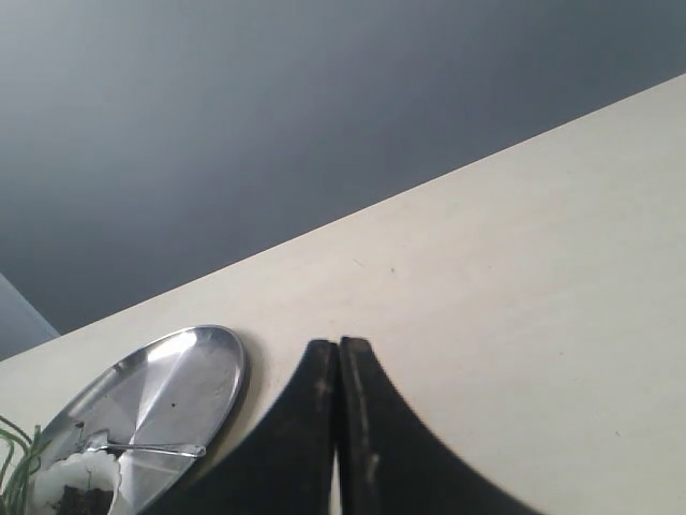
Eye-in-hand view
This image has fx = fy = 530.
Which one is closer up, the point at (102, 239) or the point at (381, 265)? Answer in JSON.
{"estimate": "point at (381, 265)"}
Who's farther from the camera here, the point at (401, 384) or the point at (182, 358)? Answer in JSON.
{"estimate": "point at (182, 358)"}
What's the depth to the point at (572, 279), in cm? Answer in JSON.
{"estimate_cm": 41.5}
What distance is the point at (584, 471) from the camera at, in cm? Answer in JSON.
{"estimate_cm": 28.8}
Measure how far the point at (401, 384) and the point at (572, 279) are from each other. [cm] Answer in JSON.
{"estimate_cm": 15.7}
